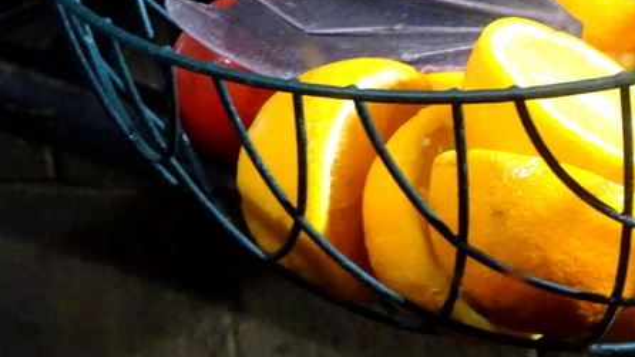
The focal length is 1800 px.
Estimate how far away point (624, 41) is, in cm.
62.1
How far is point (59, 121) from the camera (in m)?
0.74
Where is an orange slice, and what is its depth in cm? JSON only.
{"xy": [538, 239], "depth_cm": 48.5}
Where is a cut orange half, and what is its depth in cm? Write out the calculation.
Location: (321, 168)
Endpoints: (292, 270), (356, 57)
Size in pixels = sqrt((356 - 292)^2 + (270 - 57)^2) = 222 px
True size: about 6.6 cm
Distance from the camera = focal length * true size / size in pixels = 1800 * 6.6 / 222 = 53.5 cm
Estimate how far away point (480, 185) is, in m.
0.48
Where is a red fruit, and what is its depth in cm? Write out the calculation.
Location: (208, 100)
Endpoints: (214, 0), (231, 162)
Size in pixels = sqrt((231 - 214)^2 + (162 - 0)^2) = 163 px
True size: about 5.6 cm
Distance from the camera = focal length * true size / size in pixels = 1800 * 5.6 / 163 = 61.8 cm
